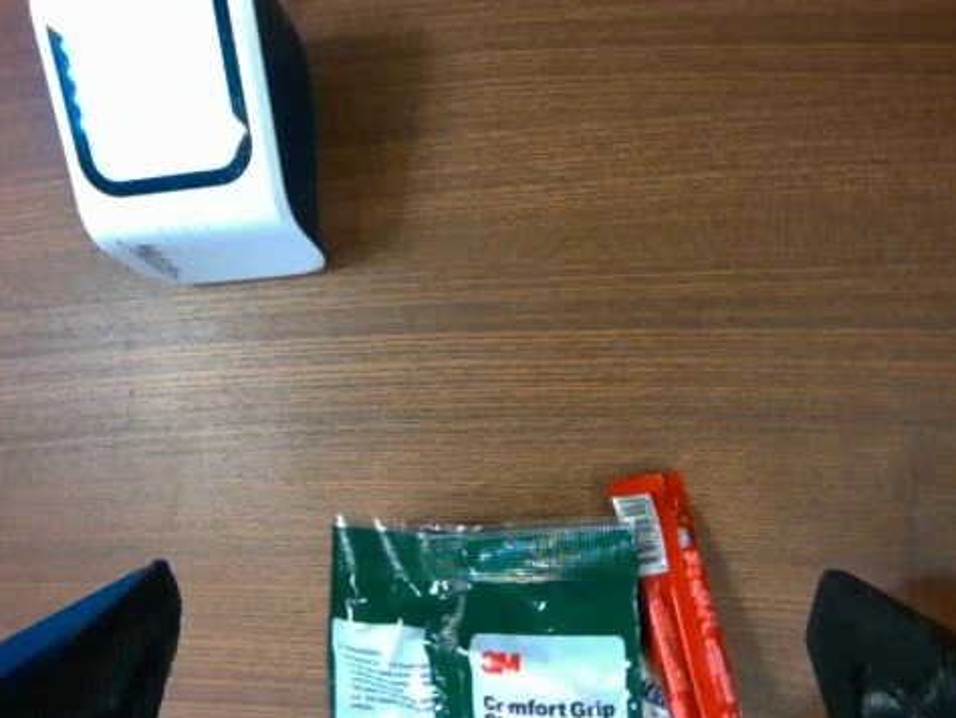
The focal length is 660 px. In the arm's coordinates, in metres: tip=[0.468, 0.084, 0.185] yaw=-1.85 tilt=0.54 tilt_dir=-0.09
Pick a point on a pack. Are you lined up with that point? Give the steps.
Pack: pixel (485, 614)
Where the gripper would land: (544, 484)
Error right in the picture: about -0.022 m
Error up in the picture: about -0.049 m
Picture right, in the arm's axes = (cos(yaw), sin(yaw)) = (cos(-1.85), sin(-1.85)) = (-0.276, -0.961)
Picture up, in the arm's axes = (-sin(yaw), cos(yaw)) = (0.961, -0.276)
Move = error right * picture right + error up * picture up = -0.022 * (-0.276, -0.961) + (-0.049) * (0.961, -0.276) = (-0.041, 0.035) m
Goal = tip + move = (0.468, 0.084) + (-0.041, 0.035) = (0.427, 0.119) m
Length of the move = sqrt((-0.041)^2 + 0.035^2) = 0.054 m
Lined up (within 0.02 m)? 0.054 >= 0.02, so no
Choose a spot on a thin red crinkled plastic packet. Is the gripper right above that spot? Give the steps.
Thin red crinkled plastic packet: pixel (650, 497)
Where the gripper would land: (544, 484)
Error right in the picture: about 0.045 m
Error up in the picture: about -0.003 m
Picture right, in the arm's axes = (cos(yaw), sin(yaw)) = (cos(-1.85), sin(-1.85)) = (-0.276, -0.961)
Picture up, in the arm's axes = (-sin(yaw), cos(yaw)) = (0.961, -0.276)
Move = error right * picture right + error up * picture up = 0.045 * (-0.276, -0.961) + (-0.003) * (0.961, -0.276) = (-0.015, -0.042) m
Goal = tip + move = (0.468, 0.084) + (-0.015, -0.042) = (0.453, 0.042) m
Length of the move = sqrt((-0.015)^2 + (-0.042)^2) = 0.045 m
Lined up (within 0.02 m)? 0.045 >= 0.02, so no
